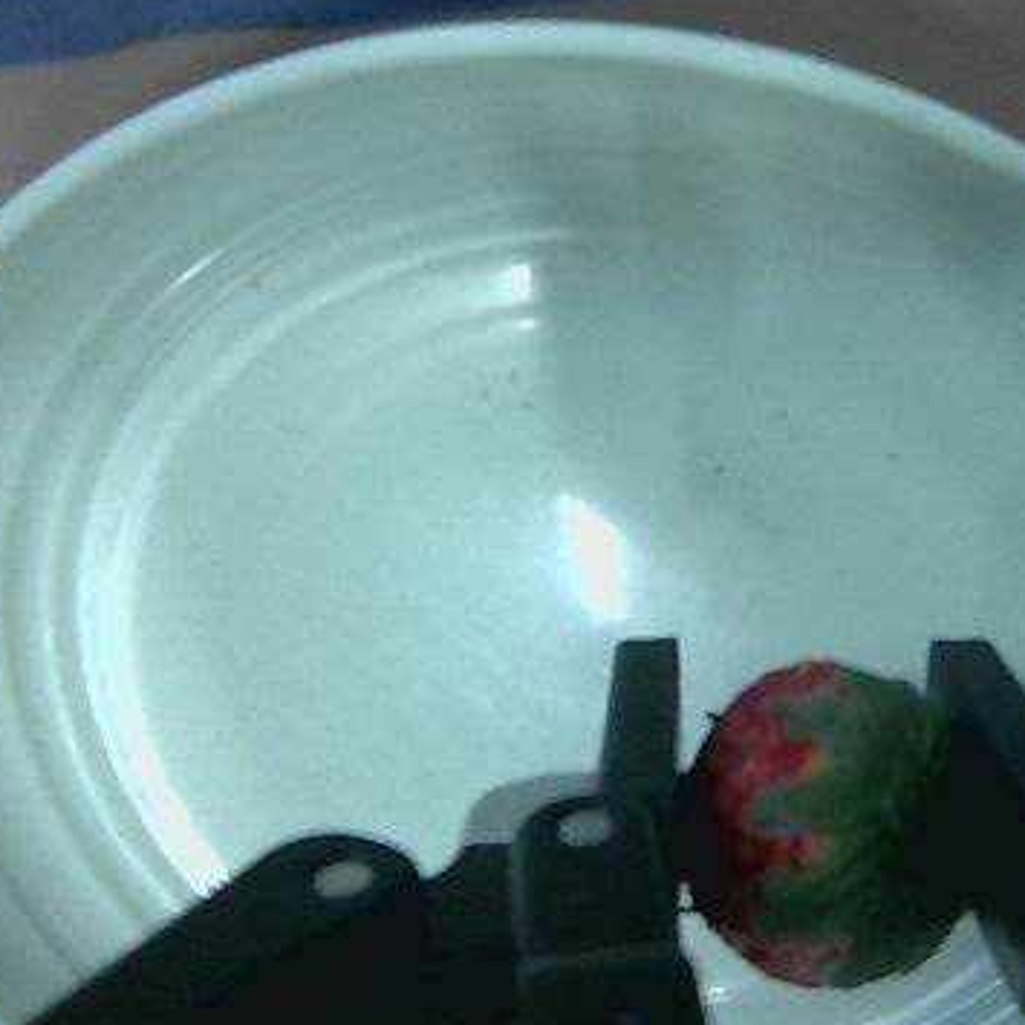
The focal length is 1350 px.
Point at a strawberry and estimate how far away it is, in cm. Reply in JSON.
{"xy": [815, 783], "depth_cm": 12.6}
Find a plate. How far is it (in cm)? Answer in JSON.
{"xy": [422, 365], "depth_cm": 16.9}
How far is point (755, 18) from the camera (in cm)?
15.7
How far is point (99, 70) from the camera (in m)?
0.164
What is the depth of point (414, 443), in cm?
17.4
